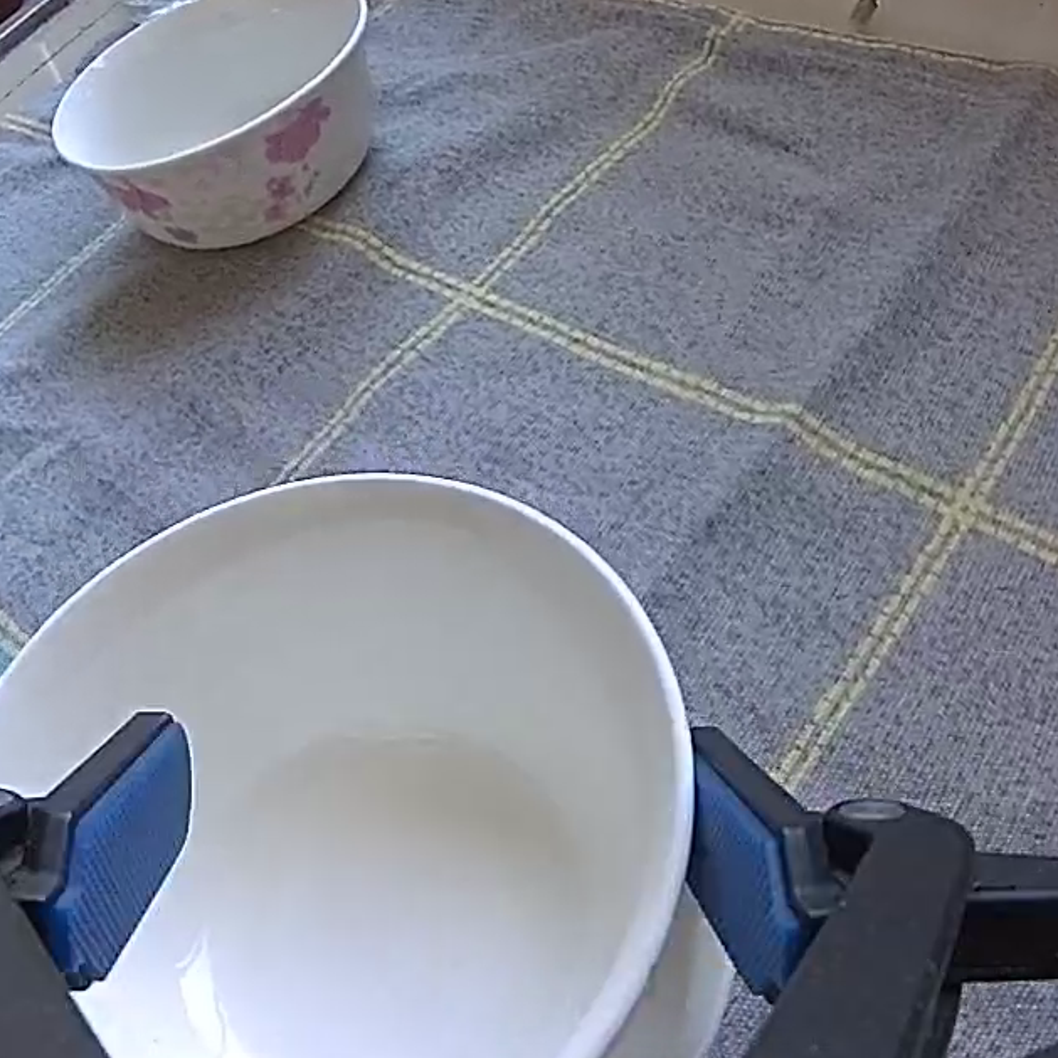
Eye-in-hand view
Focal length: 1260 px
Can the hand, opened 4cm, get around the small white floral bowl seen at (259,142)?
no
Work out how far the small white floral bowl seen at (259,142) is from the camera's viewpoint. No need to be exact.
roughly 36cm
